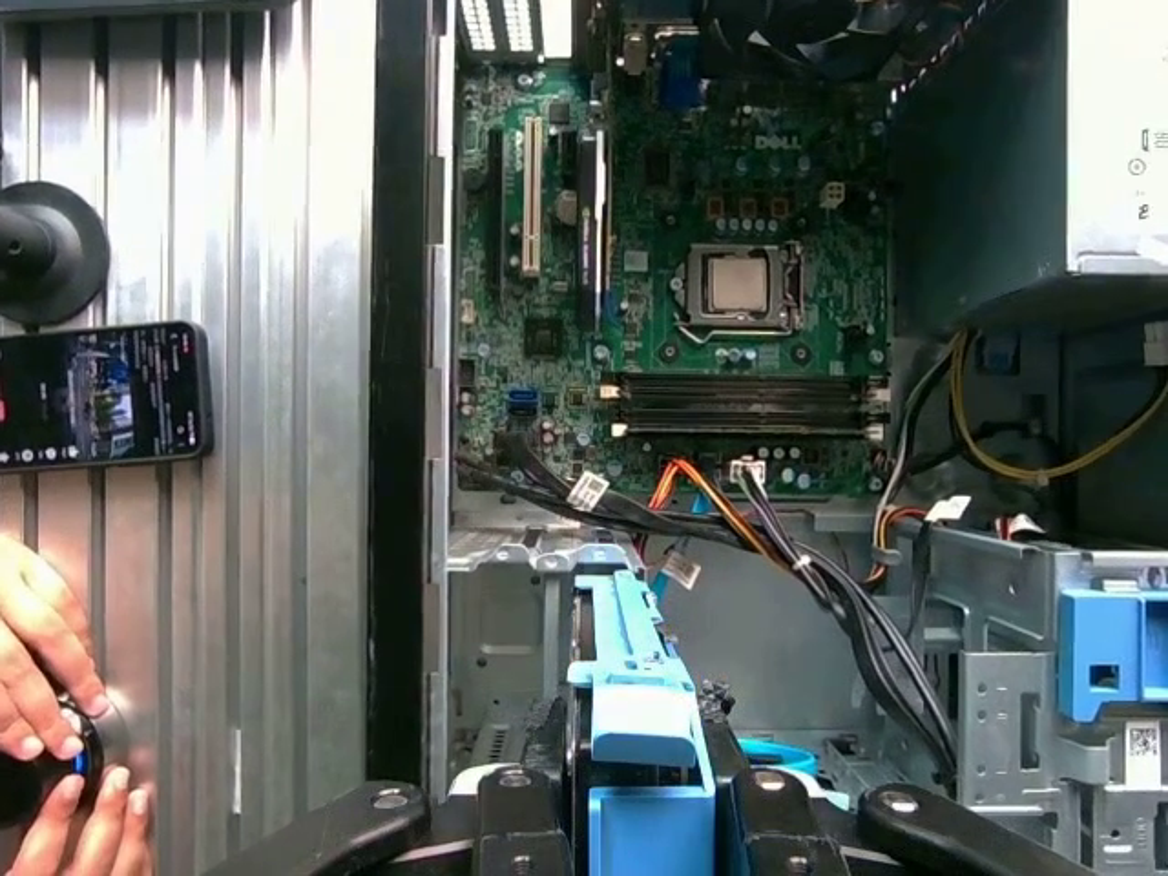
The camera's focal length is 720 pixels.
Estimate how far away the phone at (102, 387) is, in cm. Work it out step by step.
Physical span ≈ 7.7 cm
Edge pixels: (99, 329), (107, 464)
Span in pixels = √((107 - 99)² + (464 - 329)²) = 135 px
Depth = focal length · physical span / span in pixels = 720 · 7.7 / 135 = 41.1 cm
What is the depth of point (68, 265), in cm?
41.2
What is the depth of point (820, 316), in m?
0.411
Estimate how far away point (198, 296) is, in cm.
42.0
